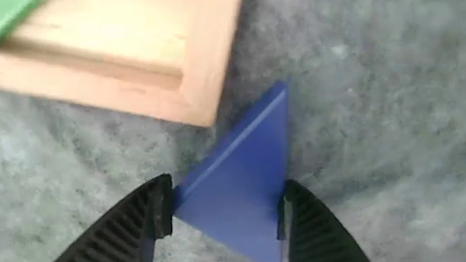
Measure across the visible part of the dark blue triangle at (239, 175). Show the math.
Actual size ~ 2.7 cm
Edges: (190, 173), (284, 178)
Apparent size = sqrt((284 - 190)**2 + (178 - 173)**2) = 94 px
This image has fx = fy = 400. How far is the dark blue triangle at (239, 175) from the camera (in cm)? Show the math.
Depth = focal length * actual size / apparent size = 400 * 2.7 / 94 = 11.5 cm
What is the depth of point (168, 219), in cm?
11.0
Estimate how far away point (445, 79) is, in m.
0.11
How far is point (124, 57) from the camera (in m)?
0.11
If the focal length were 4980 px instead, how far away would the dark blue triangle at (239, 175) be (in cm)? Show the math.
Depth = focal length * actual size / apparent size = 4980 * 2.7 / 94 = 143.0 cm
